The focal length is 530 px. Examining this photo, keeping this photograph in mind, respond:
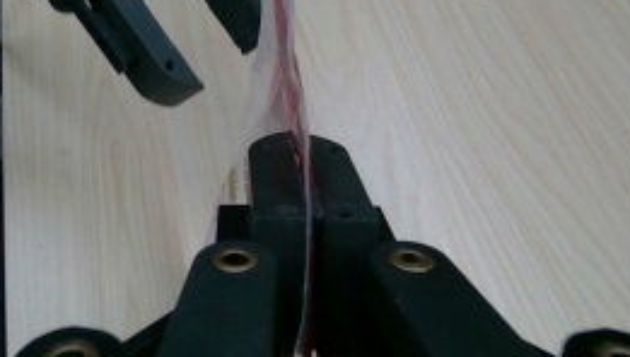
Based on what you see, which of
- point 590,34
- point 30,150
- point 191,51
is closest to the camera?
point 30,150

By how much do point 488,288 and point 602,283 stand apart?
76 millimetres

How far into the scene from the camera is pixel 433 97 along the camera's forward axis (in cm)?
39.7

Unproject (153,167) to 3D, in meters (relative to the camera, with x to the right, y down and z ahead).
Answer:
(-0.104, -0.007, 0.329)

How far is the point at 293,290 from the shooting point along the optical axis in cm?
8.2

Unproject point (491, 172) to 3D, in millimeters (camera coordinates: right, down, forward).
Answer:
(119, -5, 378)

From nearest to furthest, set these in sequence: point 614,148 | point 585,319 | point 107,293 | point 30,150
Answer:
1. point 107,293
2. point 30,150
3. point 585,319
4. point 614,148

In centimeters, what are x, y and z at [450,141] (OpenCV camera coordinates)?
(9.3, -2.7, 38.2)

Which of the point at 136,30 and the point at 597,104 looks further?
the point at 597,104

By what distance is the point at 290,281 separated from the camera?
8.2 cm

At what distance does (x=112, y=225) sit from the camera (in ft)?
1.008

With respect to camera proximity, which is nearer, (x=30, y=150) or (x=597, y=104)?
(x=30, y=150)

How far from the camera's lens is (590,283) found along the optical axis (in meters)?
0.356

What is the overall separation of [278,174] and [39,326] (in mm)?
247

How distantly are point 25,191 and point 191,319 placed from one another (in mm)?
295

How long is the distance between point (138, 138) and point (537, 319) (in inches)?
10.65

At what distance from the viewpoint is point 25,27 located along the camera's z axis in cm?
35.5

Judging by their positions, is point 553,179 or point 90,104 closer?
point 90,104

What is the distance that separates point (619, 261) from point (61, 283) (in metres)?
0.347

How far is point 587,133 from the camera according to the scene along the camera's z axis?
0.409 m

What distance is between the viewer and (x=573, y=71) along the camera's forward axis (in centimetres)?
43.4

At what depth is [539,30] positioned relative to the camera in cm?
44.9
